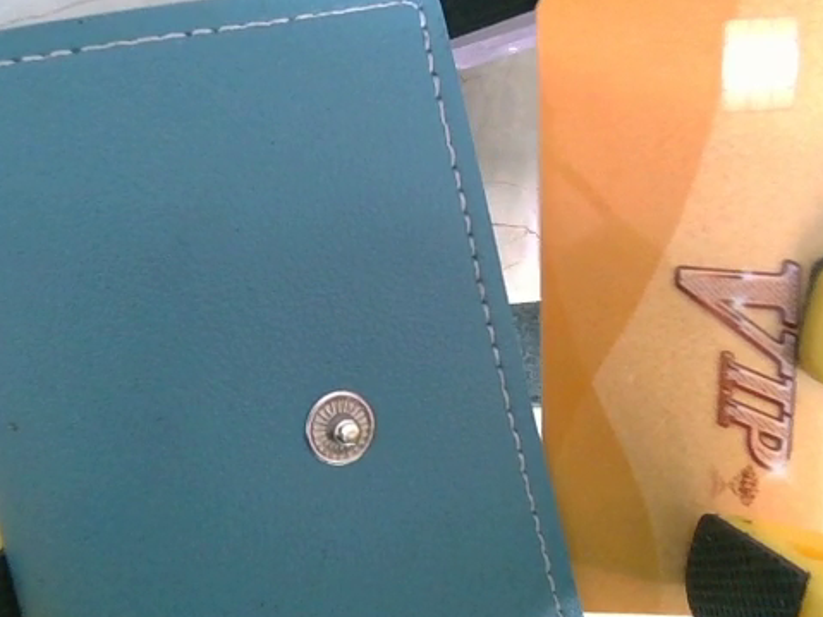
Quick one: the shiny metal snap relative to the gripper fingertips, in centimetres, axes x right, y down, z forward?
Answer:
-0.5, -2.1, -1.9
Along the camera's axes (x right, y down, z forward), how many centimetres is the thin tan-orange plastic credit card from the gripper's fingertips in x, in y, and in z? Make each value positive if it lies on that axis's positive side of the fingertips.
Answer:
4.3, -5.6, -1.2
